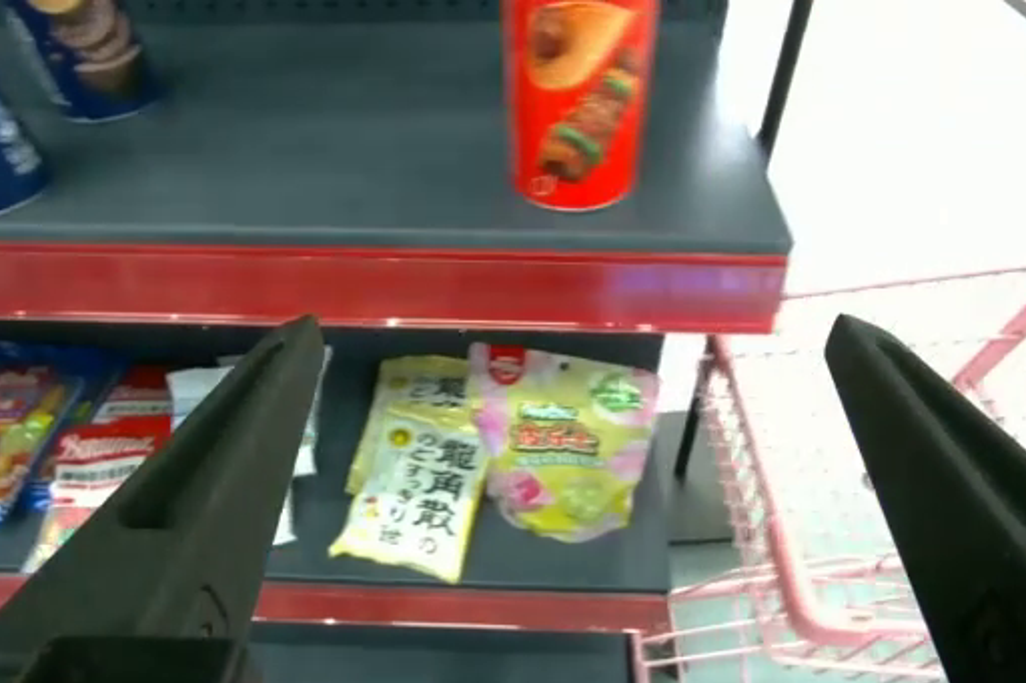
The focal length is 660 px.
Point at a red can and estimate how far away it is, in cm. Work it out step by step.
Location: (580, 101)
Edge pixels: (511, 105), (646, 105)
Apparent size = 646 - 511 = 135 px
Real size ≈ 6.3 cm
Depth = focal length · real size / apparent size = 660 · 6.3 / 135 = 30.8 cm
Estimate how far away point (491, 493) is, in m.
0.680
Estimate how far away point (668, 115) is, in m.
0.401
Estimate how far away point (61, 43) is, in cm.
38.5
